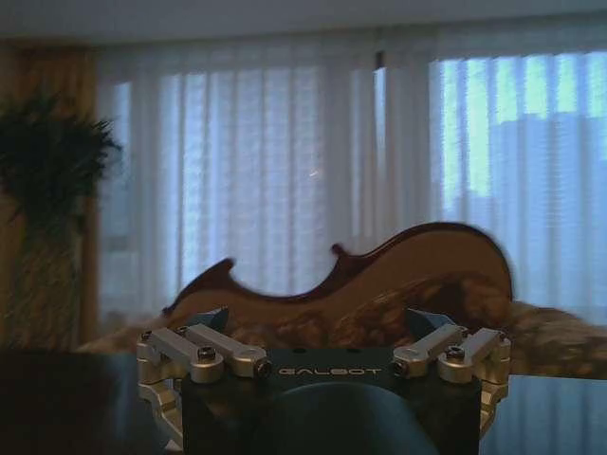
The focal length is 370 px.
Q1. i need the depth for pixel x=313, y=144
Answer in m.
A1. Somewhere near 2.442 m.

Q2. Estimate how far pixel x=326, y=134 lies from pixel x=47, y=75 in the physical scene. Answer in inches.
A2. I'd say 77.0 in.

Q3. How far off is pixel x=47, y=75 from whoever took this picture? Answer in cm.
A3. Its depth is about 250.7 cm.

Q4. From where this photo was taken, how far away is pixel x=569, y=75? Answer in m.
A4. 2.268 m from the camera.

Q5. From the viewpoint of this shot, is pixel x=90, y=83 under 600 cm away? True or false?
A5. true

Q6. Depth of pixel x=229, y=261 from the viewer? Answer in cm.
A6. Around 187.7 cm.

